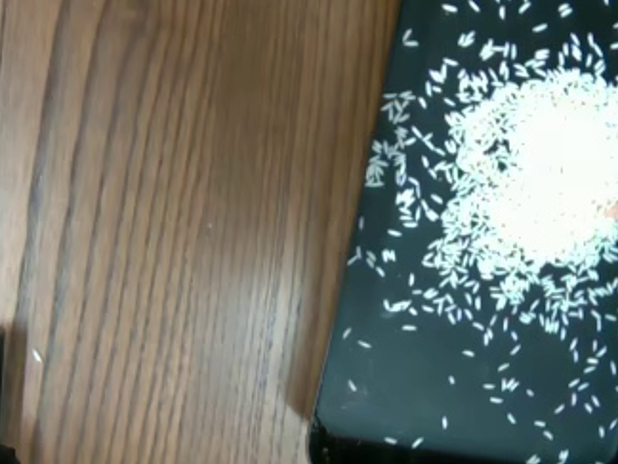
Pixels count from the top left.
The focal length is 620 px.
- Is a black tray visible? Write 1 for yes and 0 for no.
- 1
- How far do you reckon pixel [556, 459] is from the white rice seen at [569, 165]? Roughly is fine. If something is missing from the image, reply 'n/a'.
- 15 centimeters
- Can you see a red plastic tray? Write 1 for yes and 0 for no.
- 0
